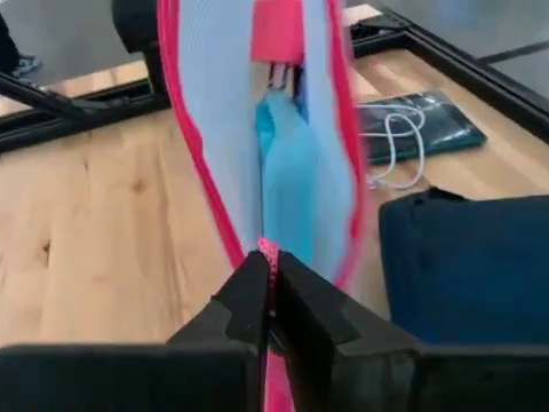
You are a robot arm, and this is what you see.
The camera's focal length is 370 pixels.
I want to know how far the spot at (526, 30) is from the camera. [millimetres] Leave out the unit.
2031
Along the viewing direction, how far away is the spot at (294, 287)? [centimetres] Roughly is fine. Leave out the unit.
8
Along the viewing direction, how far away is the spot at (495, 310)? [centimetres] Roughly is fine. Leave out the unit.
19
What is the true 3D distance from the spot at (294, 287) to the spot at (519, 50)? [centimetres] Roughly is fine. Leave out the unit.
230
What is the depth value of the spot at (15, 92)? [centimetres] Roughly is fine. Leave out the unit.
45
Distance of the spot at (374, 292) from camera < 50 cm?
Yes
